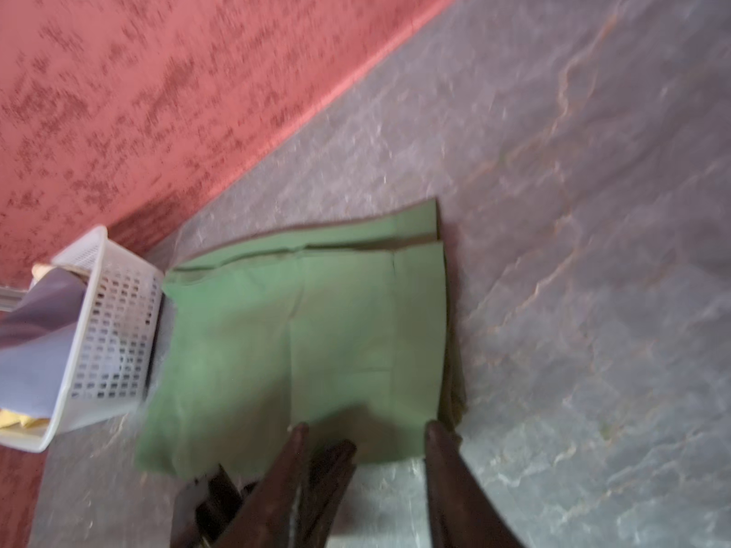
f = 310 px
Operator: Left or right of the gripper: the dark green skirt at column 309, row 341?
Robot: left
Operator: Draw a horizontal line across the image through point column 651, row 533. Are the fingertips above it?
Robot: yes
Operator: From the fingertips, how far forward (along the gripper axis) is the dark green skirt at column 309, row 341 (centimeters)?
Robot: 16.5
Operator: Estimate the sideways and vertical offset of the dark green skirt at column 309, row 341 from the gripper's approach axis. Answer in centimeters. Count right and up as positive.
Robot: [-5.1, -9.7]
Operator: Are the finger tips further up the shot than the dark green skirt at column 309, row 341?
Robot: no
